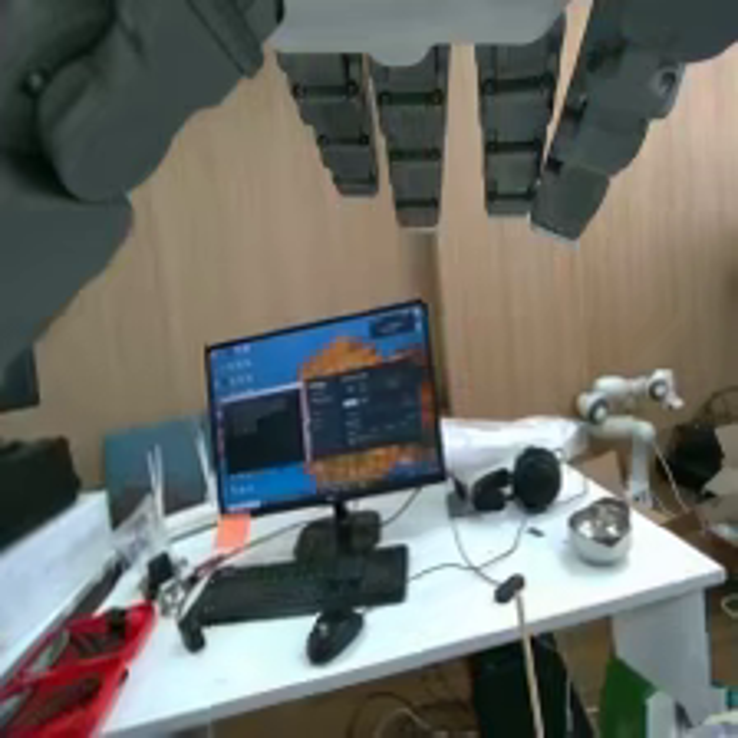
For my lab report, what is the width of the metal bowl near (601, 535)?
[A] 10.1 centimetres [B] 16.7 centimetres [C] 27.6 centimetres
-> [A] 10.1 centimetres
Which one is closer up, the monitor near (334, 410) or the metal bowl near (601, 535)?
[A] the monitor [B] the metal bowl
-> [B] the metal bowl
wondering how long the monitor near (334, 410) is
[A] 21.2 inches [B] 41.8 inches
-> [A] 21.2 inches
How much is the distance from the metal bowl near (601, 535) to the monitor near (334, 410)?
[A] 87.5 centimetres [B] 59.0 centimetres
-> [B] 59.0 centimetres
